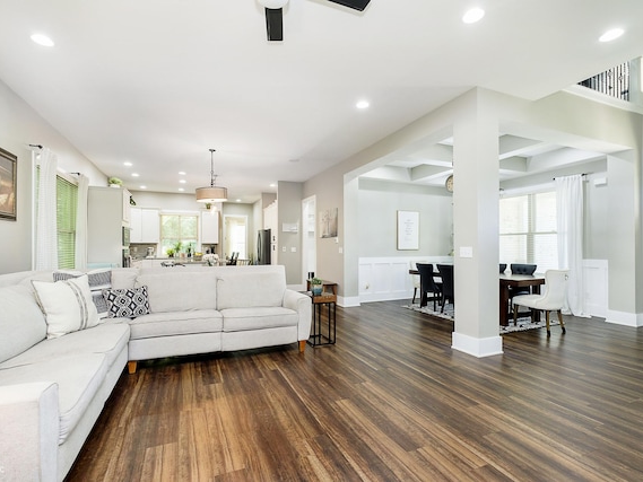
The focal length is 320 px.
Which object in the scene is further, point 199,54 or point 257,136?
point 257,136

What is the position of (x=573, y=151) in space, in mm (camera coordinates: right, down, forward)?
(4456, -1581, 5761)

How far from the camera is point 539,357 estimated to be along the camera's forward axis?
348 cm

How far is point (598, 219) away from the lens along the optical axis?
5.61 meters

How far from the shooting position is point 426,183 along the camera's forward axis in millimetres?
7770

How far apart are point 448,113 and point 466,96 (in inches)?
11.1

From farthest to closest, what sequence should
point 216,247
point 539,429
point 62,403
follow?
point 216,247 > point 539,429 > point 62,403

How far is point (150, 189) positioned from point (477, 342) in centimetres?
942

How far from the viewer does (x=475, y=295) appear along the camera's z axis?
353 centimetres

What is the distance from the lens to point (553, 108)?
4.09 metres

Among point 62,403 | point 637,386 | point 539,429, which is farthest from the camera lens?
point 637,386

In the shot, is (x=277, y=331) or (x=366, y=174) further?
(x=366, y=174)

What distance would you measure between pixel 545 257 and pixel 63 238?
28.3 ft

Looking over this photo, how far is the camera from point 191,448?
72.6 inches

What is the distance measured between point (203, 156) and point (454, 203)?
4510 mm

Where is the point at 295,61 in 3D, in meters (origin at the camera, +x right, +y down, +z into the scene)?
(-0.24, -1.67, 2.96)

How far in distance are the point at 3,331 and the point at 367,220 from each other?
6.18m

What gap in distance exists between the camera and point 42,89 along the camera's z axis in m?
3.38

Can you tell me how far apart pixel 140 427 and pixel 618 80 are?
7.54 metres

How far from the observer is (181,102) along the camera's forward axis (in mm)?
3750

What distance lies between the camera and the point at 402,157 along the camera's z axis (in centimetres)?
516

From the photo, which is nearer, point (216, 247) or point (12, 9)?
point (12, 9)

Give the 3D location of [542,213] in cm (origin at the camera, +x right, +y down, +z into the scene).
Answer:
(449, -55, 659)
